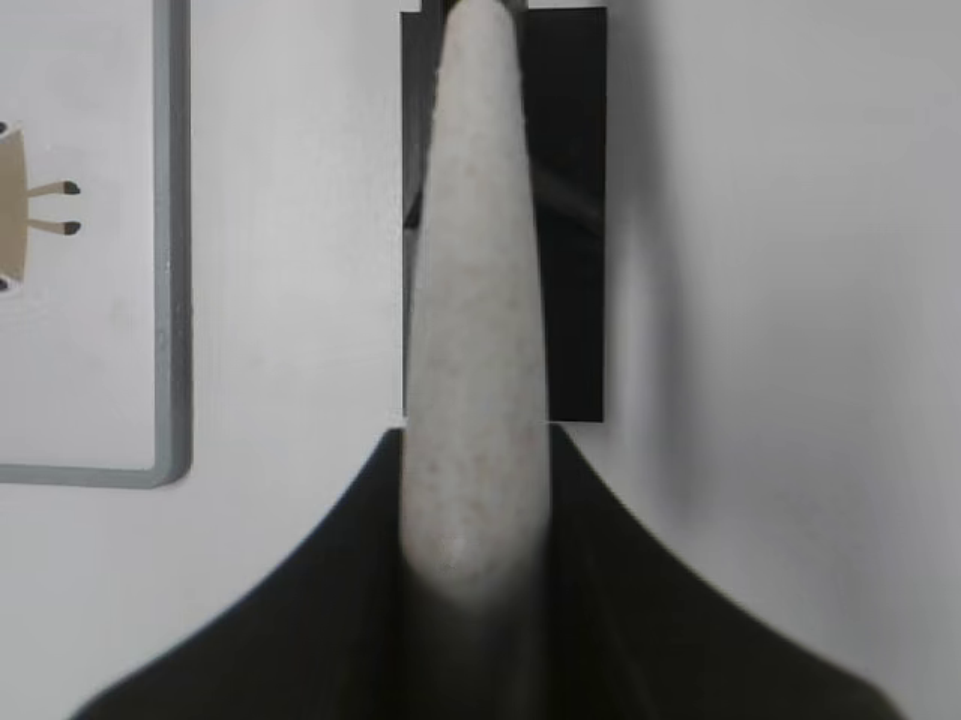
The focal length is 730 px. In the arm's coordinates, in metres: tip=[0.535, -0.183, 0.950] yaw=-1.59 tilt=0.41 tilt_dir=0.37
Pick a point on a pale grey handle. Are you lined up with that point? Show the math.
Pale grey handle: pixel (469, 323)
Where the gripper would land: (476, 486)
Gap right in the picture ~ 0.003 m
Gap up in the picture ~ 0.028 m
Picture right, in the arm's axes = (cos(yaw), sin(yaw)) = (cos(-1.59), sin(-1.59)) = (-0.019, -1.000)
Picture up, in the arm's axes = (-sin(yaw), cos(yaw)) = (1.000, -0.019)
Move = gap right * picture right + gap up * picture up = 0.003 * (-0.019, -1.000) + 0.028 * (1.000, -0.019) = (0.028, -0.004) m
Target = tip + move = (0.535, -0.183) + (0.028, -0.004) = (0.563, -0.187) m
Length of the move = sqrt(0.028**2 + (-0.004)**2) = 0.028 m
Lined up (within 0.02 m)? 0.028 >= 0.02, so no
